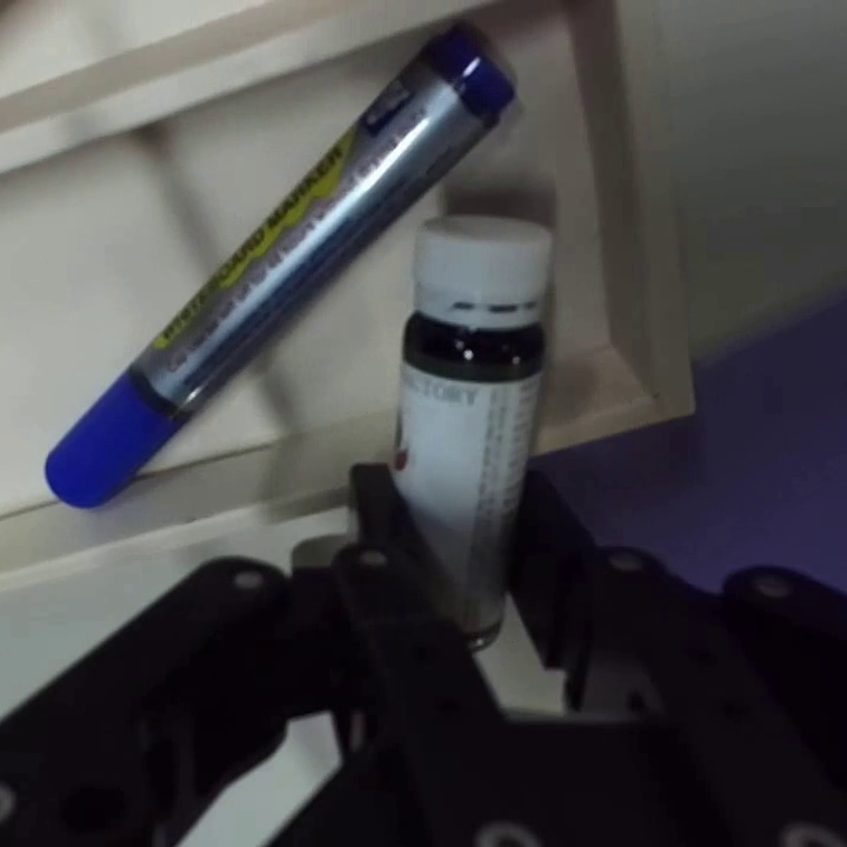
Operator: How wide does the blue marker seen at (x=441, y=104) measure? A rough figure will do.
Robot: ~2 cm
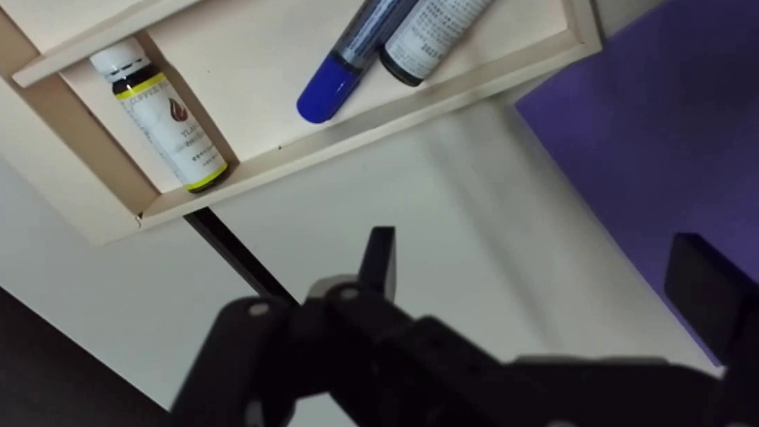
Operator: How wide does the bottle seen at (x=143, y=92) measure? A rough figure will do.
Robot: ~2 cm
